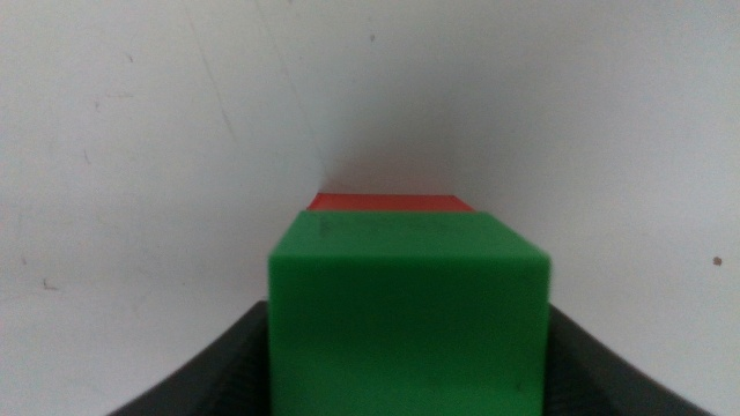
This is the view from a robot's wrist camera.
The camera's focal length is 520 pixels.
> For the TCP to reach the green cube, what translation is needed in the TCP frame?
Should be 0.0 in right, 0.9 in up and 0.7 in back.
